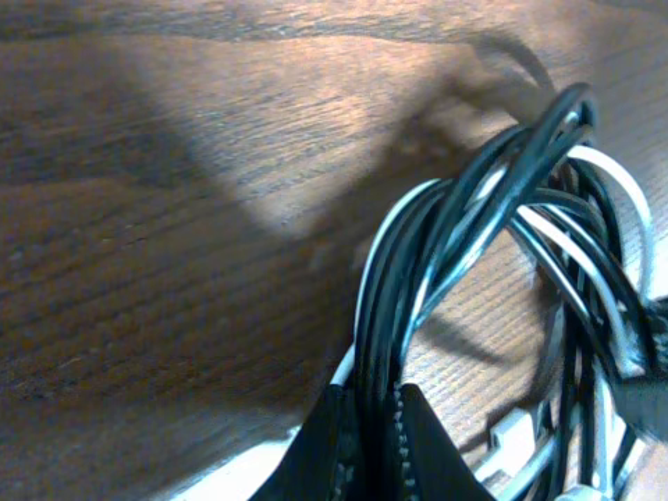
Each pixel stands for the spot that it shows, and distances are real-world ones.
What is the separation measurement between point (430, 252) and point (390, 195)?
0.055 ft

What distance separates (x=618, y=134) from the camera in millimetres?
143

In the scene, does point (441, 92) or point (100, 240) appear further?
point (441, 92)

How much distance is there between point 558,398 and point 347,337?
86mm

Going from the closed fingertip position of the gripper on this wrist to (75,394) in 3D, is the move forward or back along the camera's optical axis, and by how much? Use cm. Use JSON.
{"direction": "back", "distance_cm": 1.9}

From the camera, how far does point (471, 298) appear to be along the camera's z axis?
120 millimetres

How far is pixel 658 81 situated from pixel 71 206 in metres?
0.182

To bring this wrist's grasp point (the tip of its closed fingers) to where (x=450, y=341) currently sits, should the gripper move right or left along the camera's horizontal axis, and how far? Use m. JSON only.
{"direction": "right", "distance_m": 0.024}

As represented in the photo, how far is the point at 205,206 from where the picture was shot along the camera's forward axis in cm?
8.0

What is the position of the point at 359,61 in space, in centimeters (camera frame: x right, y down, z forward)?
(0.5, -3.8, 9.0)

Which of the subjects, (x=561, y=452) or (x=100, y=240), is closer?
(x=100, y=240)

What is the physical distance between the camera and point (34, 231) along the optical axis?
6.9 cm

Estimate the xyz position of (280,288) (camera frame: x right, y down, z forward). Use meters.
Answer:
(-0.010, 0.008, 0.090)

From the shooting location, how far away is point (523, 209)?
10.8cm

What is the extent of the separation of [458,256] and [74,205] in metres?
0.069

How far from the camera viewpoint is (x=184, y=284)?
0.081m

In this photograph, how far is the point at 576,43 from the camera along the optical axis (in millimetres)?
123

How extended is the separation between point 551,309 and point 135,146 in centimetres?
12.7

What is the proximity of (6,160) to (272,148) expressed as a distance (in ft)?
0.128

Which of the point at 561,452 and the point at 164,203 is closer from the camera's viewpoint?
the point at 164,203

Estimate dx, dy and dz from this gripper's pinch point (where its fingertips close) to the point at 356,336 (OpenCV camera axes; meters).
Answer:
(-0.002, -0.016, 0.001)

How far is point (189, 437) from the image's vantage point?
8.7cm

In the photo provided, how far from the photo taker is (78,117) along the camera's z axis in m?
0.069

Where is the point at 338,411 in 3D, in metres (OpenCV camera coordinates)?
(0.001, 0.028, 0.080)

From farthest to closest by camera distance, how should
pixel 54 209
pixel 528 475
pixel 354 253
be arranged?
pixel 528 475 > pixel 354 253 > pixel 54 209

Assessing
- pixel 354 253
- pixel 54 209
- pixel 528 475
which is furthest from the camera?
pixel 528 475

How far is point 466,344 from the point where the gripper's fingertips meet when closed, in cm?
4.1
